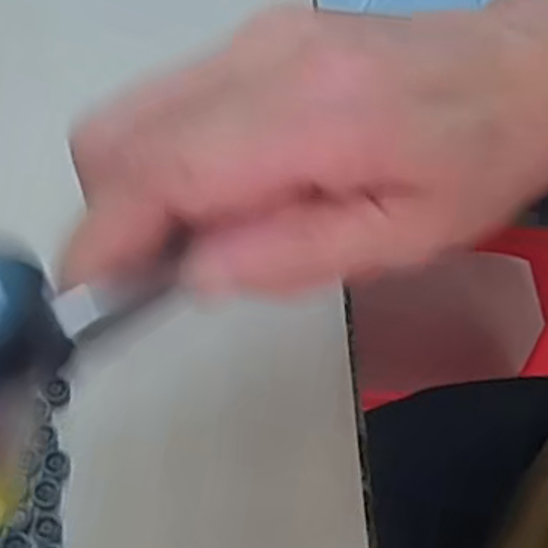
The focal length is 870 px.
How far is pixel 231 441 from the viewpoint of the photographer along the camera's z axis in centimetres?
27.6

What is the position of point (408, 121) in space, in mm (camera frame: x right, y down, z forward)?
(27, -31, 181)

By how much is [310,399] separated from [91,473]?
7.3 centimetres

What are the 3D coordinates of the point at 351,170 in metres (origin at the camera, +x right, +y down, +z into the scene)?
(0.016, -0.022, 0.184)

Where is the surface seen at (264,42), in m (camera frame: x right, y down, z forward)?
(-0.002, -0.050, 0.188)

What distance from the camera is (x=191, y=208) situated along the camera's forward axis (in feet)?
0.60

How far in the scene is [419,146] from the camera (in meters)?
0.18

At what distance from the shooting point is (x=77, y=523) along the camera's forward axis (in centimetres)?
25.7

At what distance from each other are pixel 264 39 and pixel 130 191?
44 millimetres

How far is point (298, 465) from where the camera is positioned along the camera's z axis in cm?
27.9

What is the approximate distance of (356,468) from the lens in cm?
28.0

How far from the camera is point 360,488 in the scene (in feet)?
0.91

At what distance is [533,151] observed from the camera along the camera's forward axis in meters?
0.21

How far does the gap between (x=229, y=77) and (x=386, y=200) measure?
4.3cm

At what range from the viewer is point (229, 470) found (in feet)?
0.90
